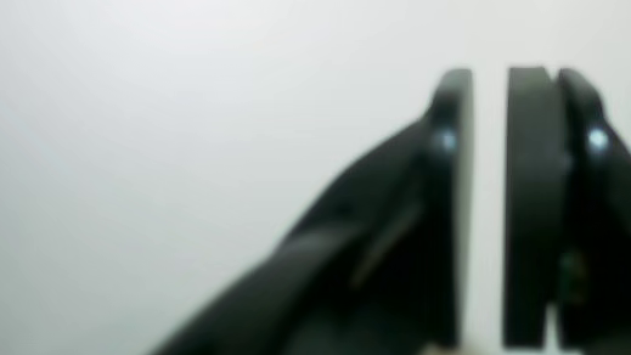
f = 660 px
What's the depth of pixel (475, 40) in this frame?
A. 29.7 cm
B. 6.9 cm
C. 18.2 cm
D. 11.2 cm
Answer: C
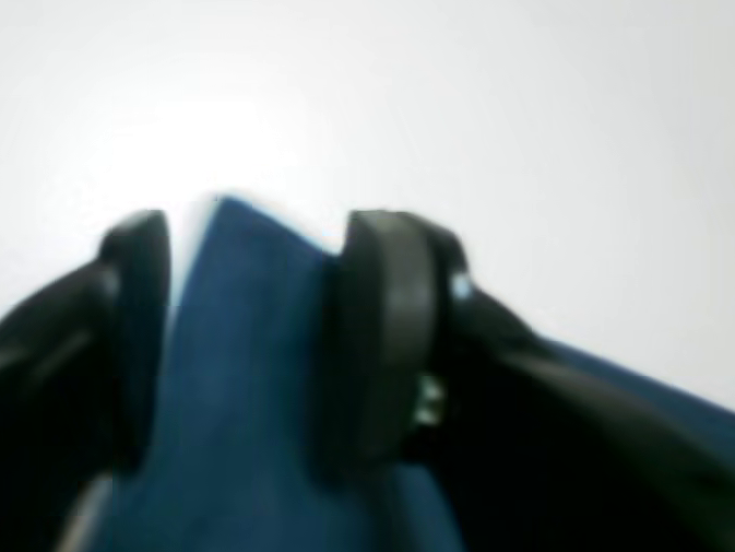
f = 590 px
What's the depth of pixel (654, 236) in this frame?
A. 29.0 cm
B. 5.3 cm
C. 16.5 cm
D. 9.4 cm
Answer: C
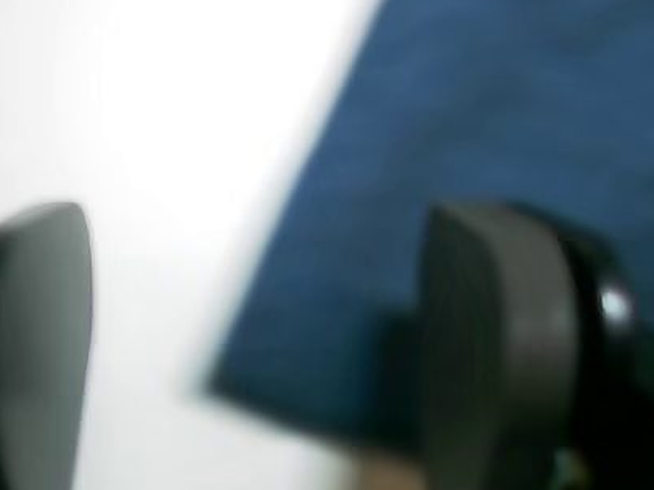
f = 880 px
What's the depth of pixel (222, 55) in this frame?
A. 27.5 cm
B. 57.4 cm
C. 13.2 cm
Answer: C
